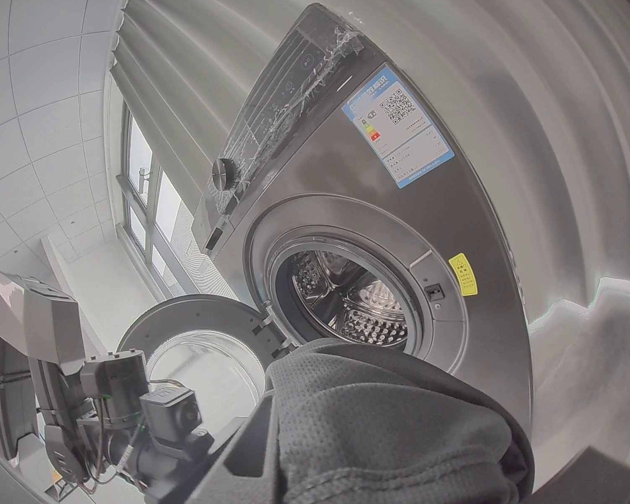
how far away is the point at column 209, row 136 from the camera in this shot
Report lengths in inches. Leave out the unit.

35.5

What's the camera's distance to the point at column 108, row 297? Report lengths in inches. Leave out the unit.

103.4

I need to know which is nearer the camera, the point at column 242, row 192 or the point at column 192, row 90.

point at column 242, row 192

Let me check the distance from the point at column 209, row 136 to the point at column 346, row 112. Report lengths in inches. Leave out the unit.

37.2

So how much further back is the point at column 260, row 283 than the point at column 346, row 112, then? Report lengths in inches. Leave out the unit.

10.6

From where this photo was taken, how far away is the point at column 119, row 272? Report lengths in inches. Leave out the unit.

114.7

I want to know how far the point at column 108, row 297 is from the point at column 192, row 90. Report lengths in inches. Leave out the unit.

146.2

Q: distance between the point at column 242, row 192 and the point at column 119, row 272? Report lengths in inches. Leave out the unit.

164.9

